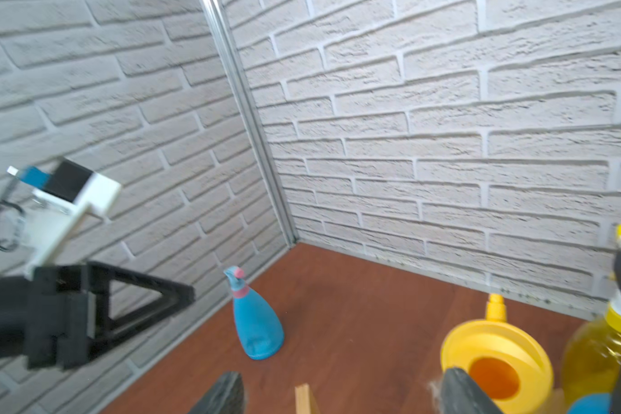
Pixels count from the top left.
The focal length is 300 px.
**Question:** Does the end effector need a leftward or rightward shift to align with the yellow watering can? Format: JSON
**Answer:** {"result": "right"}

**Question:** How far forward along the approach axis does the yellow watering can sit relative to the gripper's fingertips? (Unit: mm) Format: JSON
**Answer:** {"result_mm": 141}

